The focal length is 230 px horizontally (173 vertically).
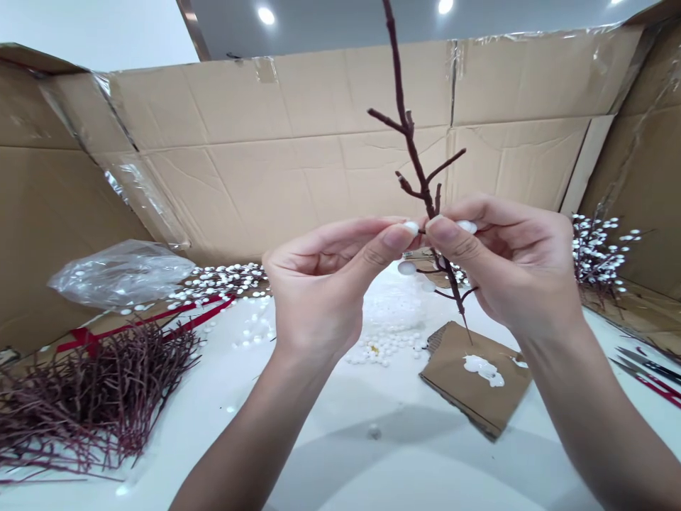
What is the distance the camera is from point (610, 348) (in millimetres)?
286

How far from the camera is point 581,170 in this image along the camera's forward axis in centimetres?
46.9

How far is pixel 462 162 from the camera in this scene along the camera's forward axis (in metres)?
0.507

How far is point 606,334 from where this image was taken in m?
0.307

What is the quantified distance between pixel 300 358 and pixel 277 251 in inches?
2.92

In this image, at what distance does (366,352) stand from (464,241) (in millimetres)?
340

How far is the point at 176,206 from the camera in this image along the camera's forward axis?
0.671 metres

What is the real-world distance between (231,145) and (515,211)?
0.646m

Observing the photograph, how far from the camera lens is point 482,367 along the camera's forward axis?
28.9cm

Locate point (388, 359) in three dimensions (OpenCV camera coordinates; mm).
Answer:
(76, 213, 348)

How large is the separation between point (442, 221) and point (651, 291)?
0.658m

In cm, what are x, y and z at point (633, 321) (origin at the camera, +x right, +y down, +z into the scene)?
(50.0, 15.2, 31.7)

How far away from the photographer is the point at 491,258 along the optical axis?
9.3 centimetres

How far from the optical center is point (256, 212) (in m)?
0.662

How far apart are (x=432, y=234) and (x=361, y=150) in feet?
1.730

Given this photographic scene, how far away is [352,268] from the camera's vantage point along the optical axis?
0.110 metres

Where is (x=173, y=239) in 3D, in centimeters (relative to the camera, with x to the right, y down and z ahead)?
(-45.2, -5.8, 71.6)
